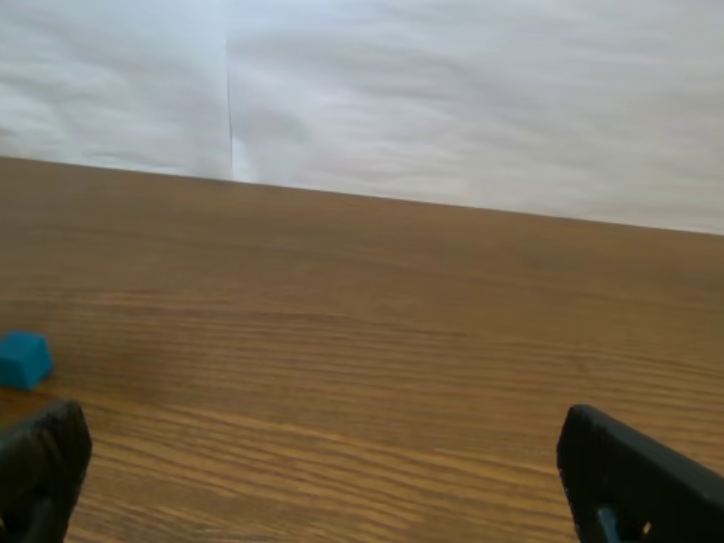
If I'm looking through this camera, how far away is the surface at (590, 515)?
0.091 m
Is the surface at (450, 433) farther from the camera than the surface at (178, 59)? Answer yes or no.
No
what is distance between the surface at (178, 456) and the surface at (631, 26)
0.563 m
hey which is further back, the surface at (178, 456) or the surface at (631, 26)
The surface at (631, 26)
Please report the distance between the lens and the surface at (89, 133).
0.637 m
How far away from the viewer does the surface at (124, 515) sit?
0.249 m
Estimate how far the surface at (89, 133) lies from the surface at (450, 433) in the physical scene.
0.602 m
